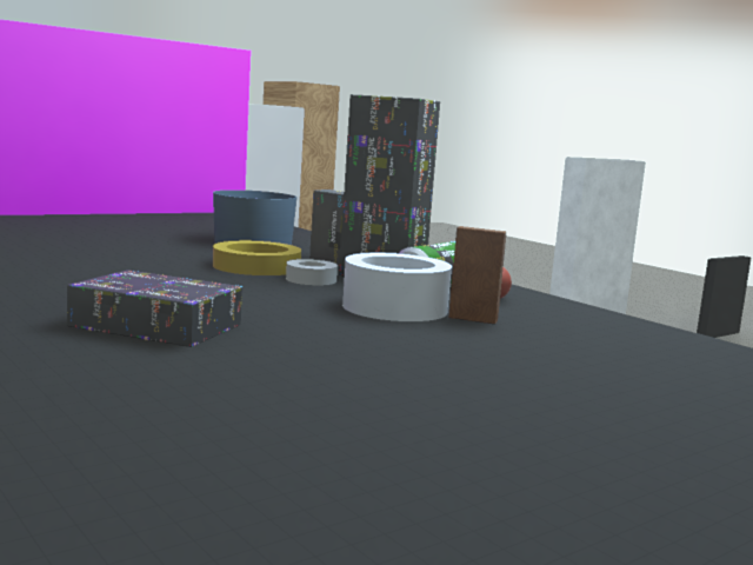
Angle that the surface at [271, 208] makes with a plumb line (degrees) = 3°
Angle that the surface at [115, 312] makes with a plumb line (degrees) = 0°
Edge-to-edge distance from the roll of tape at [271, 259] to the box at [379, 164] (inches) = 2 in
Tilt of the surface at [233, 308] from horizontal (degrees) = 90°
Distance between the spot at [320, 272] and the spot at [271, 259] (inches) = 3 in
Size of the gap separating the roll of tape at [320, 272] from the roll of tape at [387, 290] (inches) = 3 in
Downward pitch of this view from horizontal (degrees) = 11°
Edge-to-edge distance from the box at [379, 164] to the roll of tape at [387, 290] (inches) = 3 in
